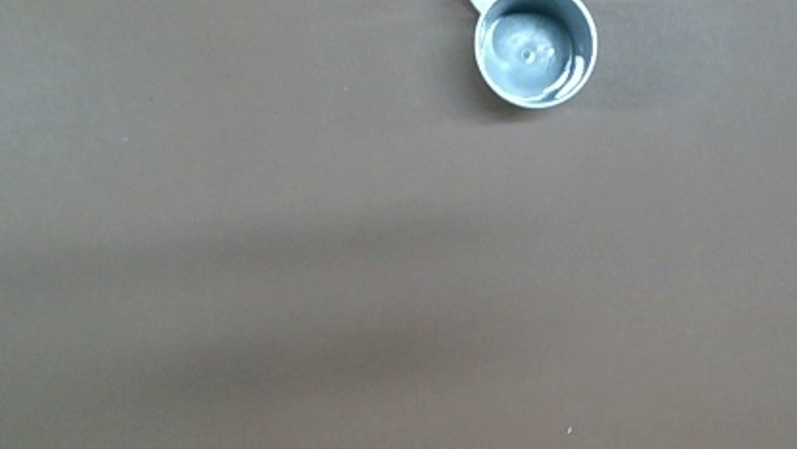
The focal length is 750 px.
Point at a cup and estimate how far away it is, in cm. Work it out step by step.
Position in the image: (536, 35)
Endpoints: (474, 41), (594, 24)
Size in the image = sqrt((594 - 474)**2 + (41 - 24)**2) = 121 px
Actual size ~ 9.0 cm
Distance = focal length * actual size / size in the image = 750 * 9.0 / 121 = 55.8 cm
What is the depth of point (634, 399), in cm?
64.1
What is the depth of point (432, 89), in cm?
59.0
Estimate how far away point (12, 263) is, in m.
0.606
